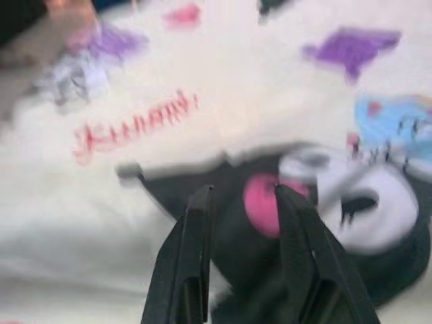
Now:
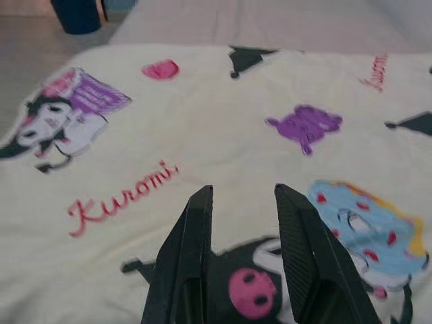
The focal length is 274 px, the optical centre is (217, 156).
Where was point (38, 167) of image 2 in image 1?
[51, 101]
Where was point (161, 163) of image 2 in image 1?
[178, 91]
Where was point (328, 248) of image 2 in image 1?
on the gripper
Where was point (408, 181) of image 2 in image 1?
out of view
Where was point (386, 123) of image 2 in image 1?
out of view
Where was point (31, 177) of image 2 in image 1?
[43, 112]
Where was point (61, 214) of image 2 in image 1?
[66, 140]
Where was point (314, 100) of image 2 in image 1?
[362, 22]
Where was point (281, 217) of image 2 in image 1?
on the gripper
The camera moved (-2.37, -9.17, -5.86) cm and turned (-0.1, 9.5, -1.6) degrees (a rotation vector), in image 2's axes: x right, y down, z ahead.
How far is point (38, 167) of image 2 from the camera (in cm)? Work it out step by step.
Match in image 1: (51, 101)
Lens distortion: small
Without the rotation = (51, 101) rotated by (0.1, -9.5, 1.6) degrees = (-17, 88)
Parallax in y = 88 - 167 = -79 px
Pixels from centre = 88 - 156 = -68 px
Depth = (focal length * move down - pixels from centre * move ahead) / parallax = (274 * (-9.17) - (-68) * (-5.86)) / (-79) = (-2512.58 - 398.48) / (-79) = -2911.06 / (-79) = 36.8 cm
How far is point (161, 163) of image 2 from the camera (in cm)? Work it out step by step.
Match in image 1: (178, 91)
Lens distortion: small
Without the rotation = (178, 91) rotated by (0.1, -9.5, 1.6) degrees = (132, 86)
Parallax in y = 86 - 163 = -77 px
Pixels from centre = 86 - 156 = -70 px
Depth = (focal length * move down - pixels from centre * move ahead) / parallax = (274 * (-9.17) - (-70) * (-5.86)) / (-77) = (-2512.58 - 410.2) / (-77) = -2922.78 / (-77) = 38.0 cm
